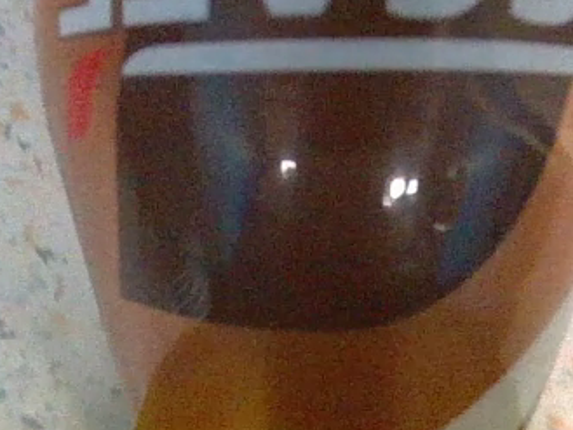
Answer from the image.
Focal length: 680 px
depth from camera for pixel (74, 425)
95mm.
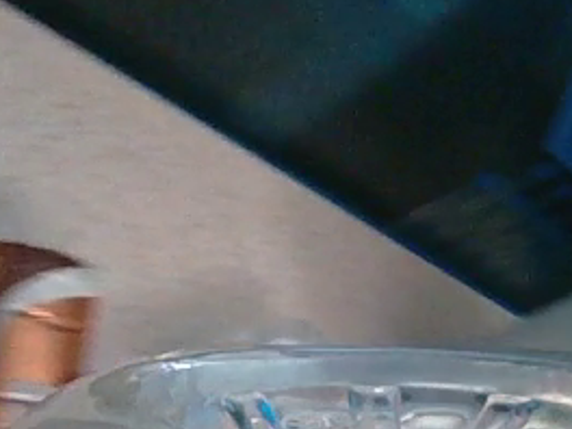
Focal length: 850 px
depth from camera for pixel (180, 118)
533mm.
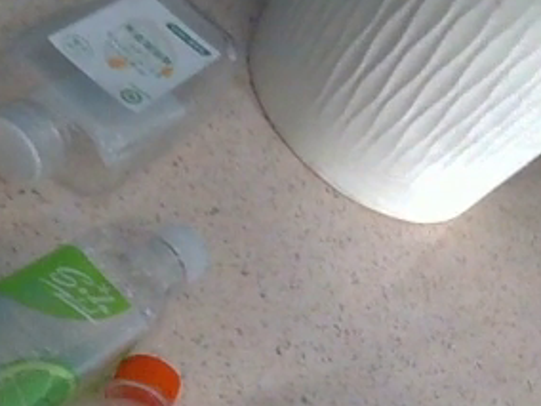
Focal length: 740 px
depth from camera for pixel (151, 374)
333mm.
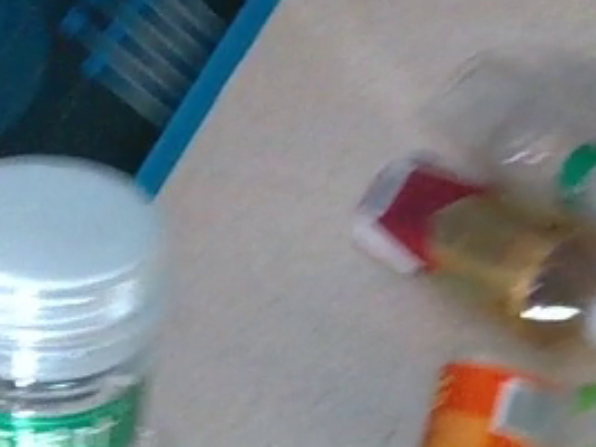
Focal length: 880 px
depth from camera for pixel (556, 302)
402mm.
